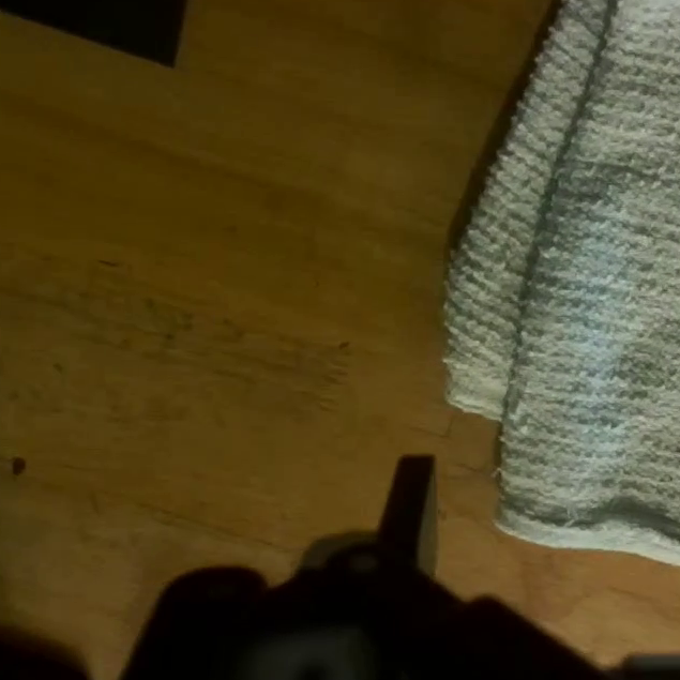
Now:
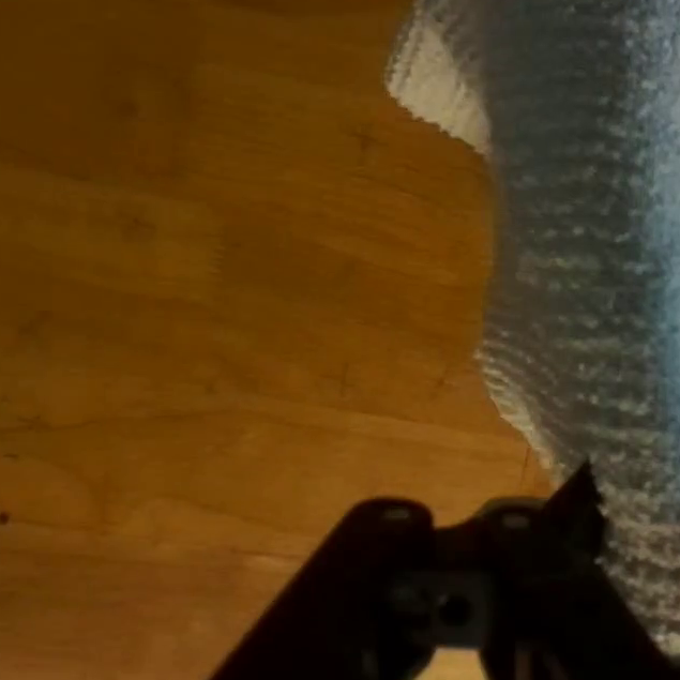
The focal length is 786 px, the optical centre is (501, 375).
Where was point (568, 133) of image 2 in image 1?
moved
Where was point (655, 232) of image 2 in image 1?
moved
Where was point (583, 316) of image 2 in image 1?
moved
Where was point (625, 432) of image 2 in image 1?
moved
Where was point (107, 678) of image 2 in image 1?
out of view
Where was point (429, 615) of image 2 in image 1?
on the gripper
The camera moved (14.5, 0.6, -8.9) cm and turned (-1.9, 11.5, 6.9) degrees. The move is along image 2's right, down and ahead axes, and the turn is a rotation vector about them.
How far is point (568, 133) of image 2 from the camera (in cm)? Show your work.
Match in image 1: it moved, so can't triangulate
Depth ≈ 14.8 cm
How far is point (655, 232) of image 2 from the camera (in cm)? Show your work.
Match in image 1: it moved, so can't triangulate
Depth ≈ 14.6 cm
